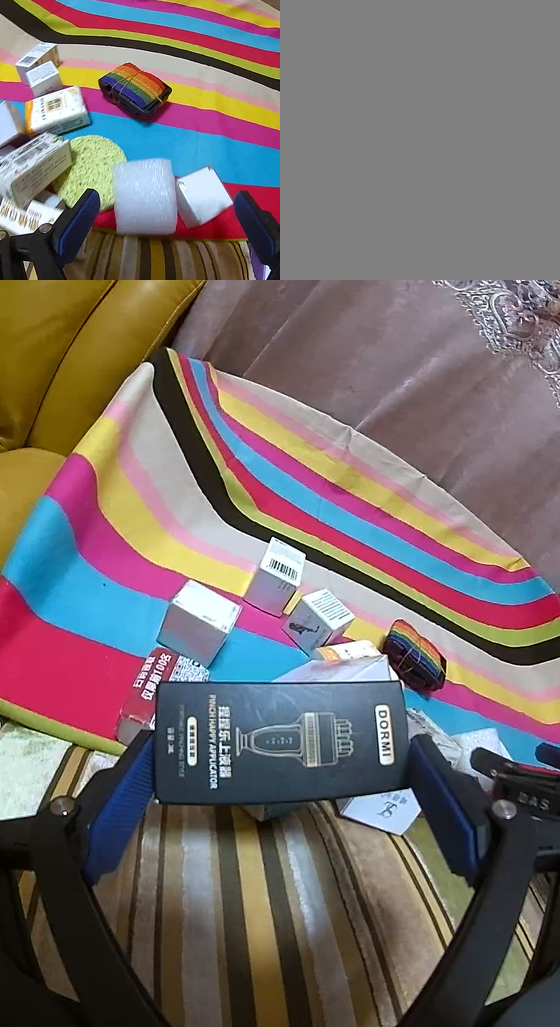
The distance between the lens and point (166, 35) is 37 cm.
The distance between the lens and point (47, 265) is 5 cm.
The distance between the lens and the gold striped cushion at pixel (158, 275) is 10 cm.
The distance between the lens and the white foam block at pixel (144, 195) is 13 cm.
